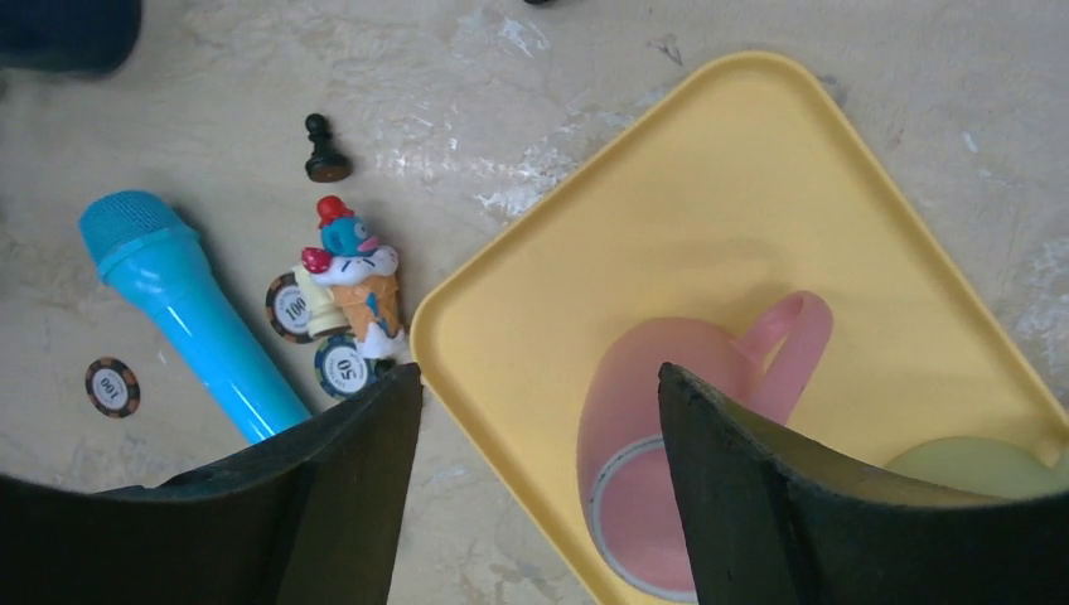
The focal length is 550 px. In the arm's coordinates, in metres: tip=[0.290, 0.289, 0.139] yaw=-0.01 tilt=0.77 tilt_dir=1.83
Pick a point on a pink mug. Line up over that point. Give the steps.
Pink mug: pixel (630, 397)
Spot straight below the gripper: (602, 345)
Offset right in the image ≈ 0.021 m
Offset up in the image ≈ -0.006 m
Image right, in the arm's axes = (cos(yaw), sin(yaw)) = (cos(-0.01), sin(-0.01)) = (1.000, -0.010)
Image up, in the arm's axes = (-sin(yaw), cos(yaw)) = (0.010, 1.000)
Move = offset right · image right + offset up · image up = 0.021 · (1.000, -0.010) + (-0.006) · (0.010, 1.000) = (0.021, -0.006) m
Target = tip + move = (0.290, 0.289) + (0.021, -0.006) = (0.311, 0.283) m
Distance to move = √(0.021² + (-0.006)²) = 0.022 m
Lined up to begin with (within 0.02 m)? 0.022 ≥ 0.02, so no
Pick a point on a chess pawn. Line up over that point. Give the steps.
Chess pawn: pixel (325, 151)
Spot straight below the gripper: (602, 345)
Offset right in the image ≈ -0.134 m
Offset up in the image ≈ 0.095 m
Image right, in the arm's axes = (cos(yaw), sin(yaw)) = (cos(-0.01), sin(-0.01)) = (1.000, -0.010)
Image up, in the arm's axes = (-sin(yaw), cos(yaw)) = (0.010, 1.000)
Move = offset right · image right + offset up · image up = -0.134 · (1.000, -0.010) + 0.095 · (0.010, 1.000) = (-0.133, 0.096) m
Target = tip + move = (0.290, 0.289) + (-0.133, 0.096) = (0.157, 0.385) m
Distance to move = √((-0.133)² + 0.096²) = 0.164 m
Lined up to begin with (within 0.02 m)? 0.164 ≥ 0.02, so no
